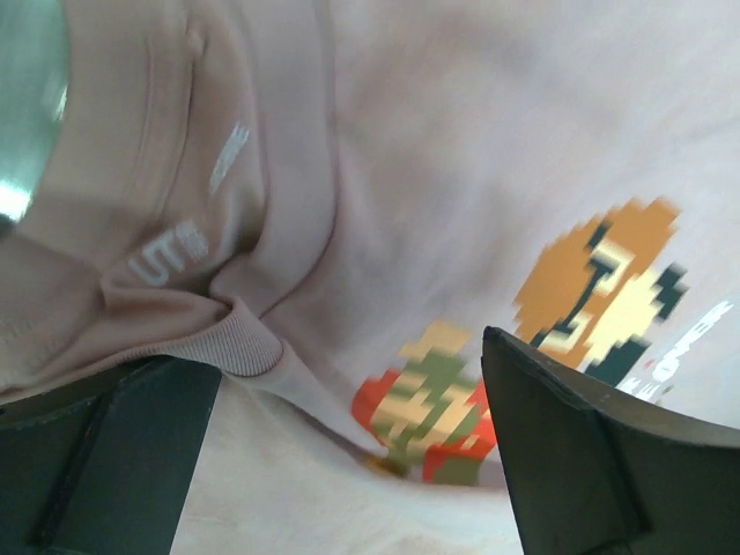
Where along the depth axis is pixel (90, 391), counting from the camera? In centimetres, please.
I'd estimate 8.7 cm.

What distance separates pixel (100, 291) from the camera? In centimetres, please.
I'd say 12.4 cm.

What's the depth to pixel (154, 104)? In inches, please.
About 4.5 in.

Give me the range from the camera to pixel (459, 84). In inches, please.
I'd say 5.6 in.

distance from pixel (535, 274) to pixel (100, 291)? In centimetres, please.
Estimated: 16.2 cm.

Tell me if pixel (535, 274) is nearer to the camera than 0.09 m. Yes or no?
no

